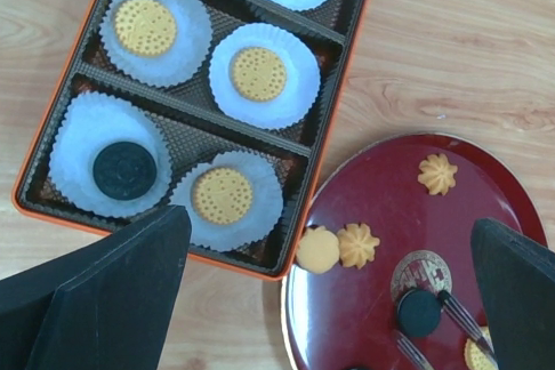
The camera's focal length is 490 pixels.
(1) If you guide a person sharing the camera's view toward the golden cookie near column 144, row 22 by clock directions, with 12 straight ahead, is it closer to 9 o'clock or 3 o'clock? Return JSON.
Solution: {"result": "9 o'clock"}
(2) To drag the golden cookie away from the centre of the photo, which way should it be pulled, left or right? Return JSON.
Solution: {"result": "left"}
